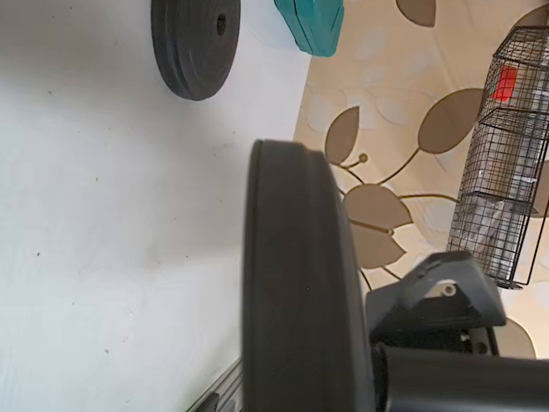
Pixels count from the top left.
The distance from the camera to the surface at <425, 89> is 29.8 in.
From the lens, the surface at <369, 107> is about 30.7 in away.
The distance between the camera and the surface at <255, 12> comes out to 17.4 in.
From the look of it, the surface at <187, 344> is 18.6 in from the camera.
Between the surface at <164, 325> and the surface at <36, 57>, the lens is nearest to the surface at <36, 57>.
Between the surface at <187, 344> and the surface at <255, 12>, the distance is 13.3 in.
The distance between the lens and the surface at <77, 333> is 11.2 in.
